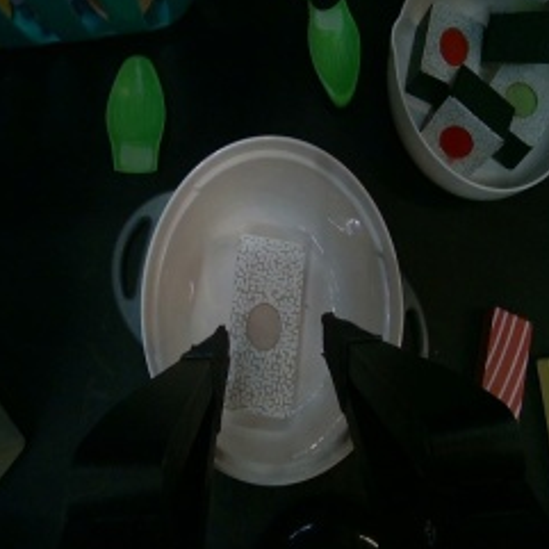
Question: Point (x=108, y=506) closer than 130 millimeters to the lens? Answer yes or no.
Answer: Yes.

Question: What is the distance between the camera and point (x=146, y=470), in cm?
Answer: That's 6.9 centimeters.

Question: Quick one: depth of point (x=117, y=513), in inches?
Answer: 2.7 inches or so.

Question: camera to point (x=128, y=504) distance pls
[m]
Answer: Roughly 0.068 meters.

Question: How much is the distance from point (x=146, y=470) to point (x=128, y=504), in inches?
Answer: roughly 0.2 inches

